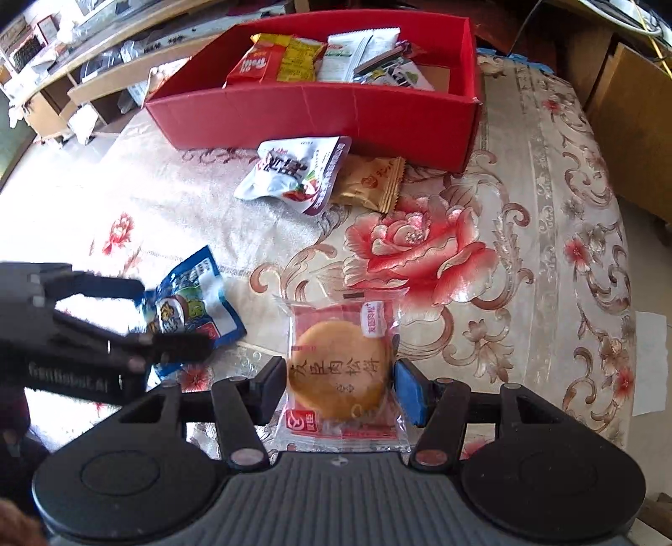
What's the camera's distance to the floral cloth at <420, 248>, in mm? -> 195 millimeters.
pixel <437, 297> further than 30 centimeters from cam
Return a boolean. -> False
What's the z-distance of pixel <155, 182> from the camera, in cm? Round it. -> I'd estimate 26 centimeters.
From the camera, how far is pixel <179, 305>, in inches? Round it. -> That's 7 inches.
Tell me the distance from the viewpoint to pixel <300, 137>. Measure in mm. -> 224 millimeters or so.
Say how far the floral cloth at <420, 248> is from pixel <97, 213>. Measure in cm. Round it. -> That's roughly 33 centimeters.
